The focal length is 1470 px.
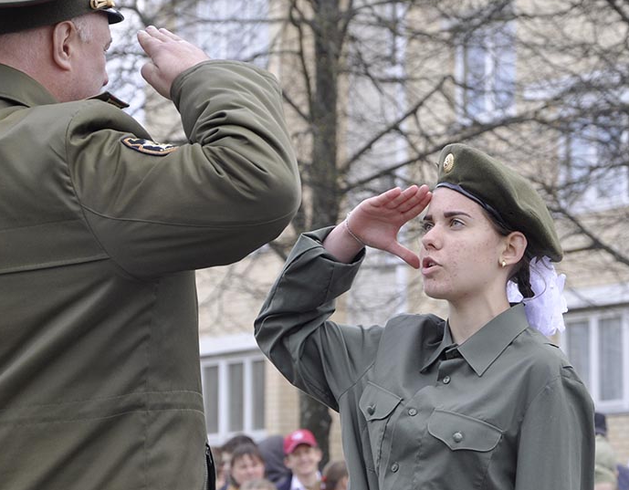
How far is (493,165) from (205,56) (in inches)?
49.7

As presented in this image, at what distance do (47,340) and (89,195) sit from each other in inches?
10.6

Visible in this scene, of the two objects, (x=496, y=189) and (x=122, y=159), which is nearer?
(x=122, y=159)

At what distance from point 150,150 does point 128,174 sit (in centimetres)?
9

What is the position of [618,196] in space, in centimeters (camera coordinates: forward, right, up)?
(1432, 299, 48)

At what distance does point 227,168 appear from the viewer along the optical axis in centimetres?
262

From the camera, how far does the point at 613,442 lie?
63.7ft

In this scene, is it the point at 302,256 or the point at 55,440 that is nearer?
the point at 55,440

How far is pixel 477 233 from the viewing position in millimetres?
3989

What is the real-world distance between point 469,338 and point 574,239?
13203 millimetres

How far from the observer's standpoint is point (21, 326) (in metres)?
2.65

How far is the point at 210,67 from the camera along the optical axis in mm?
2856

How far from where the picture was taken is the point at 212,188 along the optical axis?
8.52ft

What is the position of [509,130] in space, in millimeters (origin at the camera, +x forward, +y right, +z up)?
(12576, 1684, 992)

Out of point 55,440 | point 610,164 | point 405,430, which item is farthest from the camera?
point 610,164

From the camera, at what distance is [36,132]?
8.79 feet

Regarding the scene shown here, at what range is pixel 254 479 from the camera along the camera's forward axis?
34.2 feet

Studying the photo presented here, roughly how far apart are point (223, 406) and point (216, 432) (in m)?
0.79

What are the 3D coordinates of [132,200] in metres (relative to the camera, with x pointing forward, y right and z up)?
(2.60, -0.32, 0.08)

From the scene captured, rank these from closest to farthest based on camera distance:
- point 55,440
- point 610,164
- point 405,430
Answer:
1. point 55,440
2. point 405,430
3. point 610,164

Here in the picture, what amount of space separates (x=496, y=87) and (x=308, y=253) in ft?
33.7

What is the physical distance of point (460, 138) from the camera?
1238 centimetres

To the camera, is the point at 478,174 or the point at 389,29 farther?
the point at 389,29
